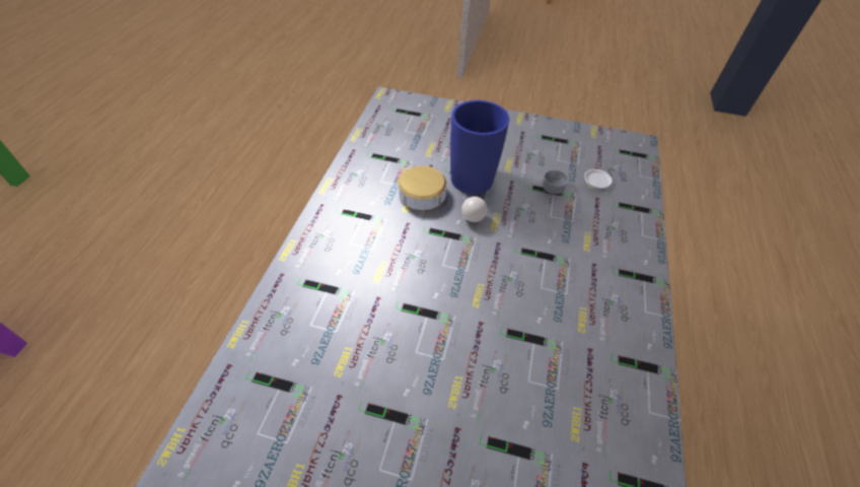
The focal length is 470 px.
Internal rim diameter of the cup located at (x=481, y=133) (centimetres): 9
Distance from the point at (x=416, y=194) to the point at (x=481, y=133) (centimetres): 15
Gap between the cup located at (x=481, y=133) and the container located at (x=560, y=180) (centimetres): 9
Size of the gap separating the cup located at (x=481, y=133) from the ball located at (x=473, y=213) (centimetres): 3
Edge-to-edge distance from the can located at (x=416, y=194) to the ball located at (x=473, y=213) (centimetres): 4
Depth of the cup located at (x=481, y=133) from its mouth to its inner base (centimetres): 14
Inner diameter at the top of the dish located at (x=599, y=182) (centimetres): 5
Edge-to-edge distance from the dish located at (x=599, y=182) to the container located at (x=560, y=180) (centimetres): 4
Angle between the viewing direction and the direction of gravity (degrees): 40
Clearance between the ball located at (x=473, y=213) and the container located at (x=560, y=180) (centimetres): 13
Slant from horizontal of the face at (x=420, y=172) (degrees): 0
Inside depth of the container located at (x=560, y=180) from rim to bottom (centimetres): 2
